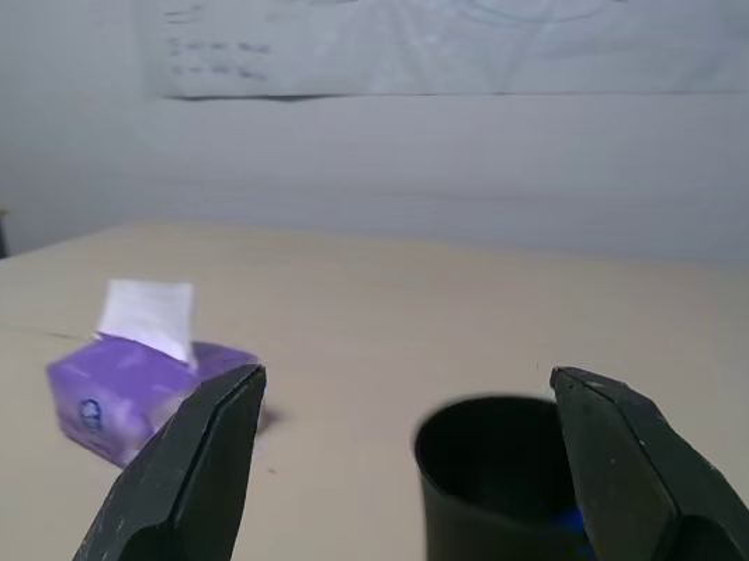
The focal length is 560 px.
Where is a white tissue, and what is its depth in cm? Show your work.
Position in the image: (148, 312)
Opposite edges: (146, 345), (162, 282)
Size in the image = sqrt((162 - 146)**2 + (345 - 282)**2) = 65 px
Physical size ~ 4.6 cm
Distance from the camera = focal length * physical size / size in the image = 560 * 4.6 / 65 = 39.6 cm
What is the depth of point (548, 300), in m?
0.758
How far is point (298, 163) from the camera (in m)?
1.505
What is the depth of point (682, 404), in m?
0.479
